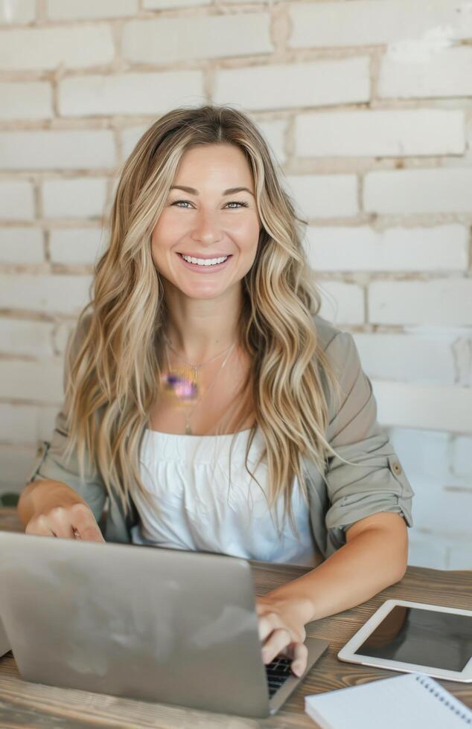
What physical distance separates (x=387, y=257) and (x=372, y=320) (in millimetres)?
139

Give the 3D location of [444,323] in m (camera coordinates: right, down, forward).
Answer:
(0.44, -0.08, 1.74)

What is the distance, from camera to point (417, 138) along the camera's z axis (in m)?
1.69

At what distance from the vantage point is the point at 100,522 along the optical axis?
1.60 metres

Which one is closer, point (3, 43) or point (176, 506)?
point (176, 506)

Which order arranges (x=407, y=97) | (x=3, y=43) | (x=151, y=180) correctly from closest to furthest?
(x=151, y=180), (x=407, y=97), (x=3, y=43)

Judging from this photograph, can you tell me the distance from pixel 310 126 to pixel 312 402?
66cm

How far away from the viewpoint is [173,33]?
6.01ft

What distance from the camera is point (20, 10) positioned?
196 cm

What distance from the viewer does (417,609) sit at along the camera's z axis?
1.09m

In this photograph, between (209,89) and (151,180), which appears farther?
(209,89)

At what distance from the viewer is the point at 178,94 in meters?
1.85

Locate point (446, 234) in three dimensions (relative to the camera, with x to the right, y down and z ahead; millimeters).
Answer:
(429, -265, 1701)

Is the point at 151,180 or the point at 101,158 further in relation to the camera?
the point at 101,158

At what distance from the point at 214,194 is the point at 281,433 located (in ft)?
1.36

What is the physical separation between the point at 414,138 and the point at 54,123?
2.77ft

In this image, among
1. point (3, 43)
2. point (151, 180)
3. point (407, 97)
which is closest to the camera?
point (151, 180)

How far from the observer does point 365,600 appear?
113cm

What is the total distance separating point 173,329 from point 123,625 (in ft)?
2.68

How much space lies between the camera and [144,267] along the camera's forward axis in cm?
147

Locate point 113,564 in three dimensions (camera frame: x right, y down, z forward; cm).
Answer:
(-12, 20, 82)

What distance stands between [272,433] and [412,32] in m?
0.87

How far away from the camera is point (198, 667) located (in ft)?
2.78
